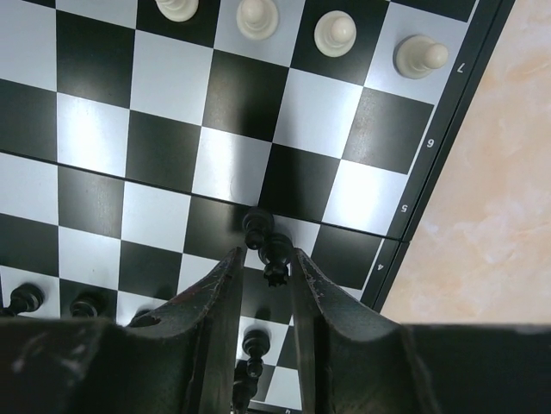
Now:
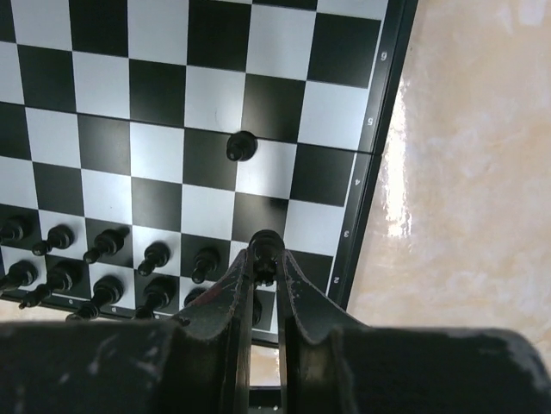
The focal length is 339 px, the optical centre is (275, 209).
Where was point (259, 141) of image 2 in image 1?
[277, 217]
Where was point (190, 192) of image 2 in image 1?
[191, 263]
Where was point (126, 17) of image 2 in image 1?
[130, 62]
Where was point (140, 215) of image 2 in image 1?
[129, 281]
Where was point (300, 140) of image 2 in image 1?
[324, 220]
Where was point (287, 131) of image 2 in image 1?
[311, 209]
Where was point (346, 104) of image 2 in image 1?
[381, 188]
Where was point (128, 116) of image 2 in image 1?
[123, 175]
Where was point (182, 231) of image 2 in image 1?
hidden
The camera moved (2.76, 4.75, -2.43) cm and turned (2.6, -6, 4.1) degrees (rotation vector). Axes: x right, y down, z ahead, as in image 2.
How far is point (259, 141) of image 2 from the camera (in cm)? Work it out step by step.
Same point in image 1: (277, 217)
Lens distortion: small
Corrected for the turn = (277, 217) rotated by (-2.6, 6, -4.1) degrees = (314, 231)
Parallax in y = 231 − 141 = 90 px
Pixels from centre = 231 − 209 = 22 px
Depth = (focal length × move down − pixels from centre × move ahead) ÷ parallax = (339 × 4.75 − 22 × (-2.43)) ÷ 90 = (1610.25 − (-53.46)) ÷ 90 = 1663.71 ÷ 90 = 18.5 cm
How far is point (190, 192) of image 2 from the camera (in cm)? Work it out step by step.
Same point in image 1: (191, 263)
Lens distortion: small
Corrected for the turn = (191, 263) rotated by (-2.6, 6, -4.1) degrees = (232, 282)
Parallax in y = 282 − 192 = 90 px
Pixels from centre = 282 − 209 = 73 px
Depth = (focal length × move down − pixels from centre × move ahead) ÷ parallax = (339 × 4.75 − 73 × (-2.43)) ÷ 90 = (1610.25 − (-177.39)) ÷ 90 = 1787.64 ÷ 90 = 19.9 cm
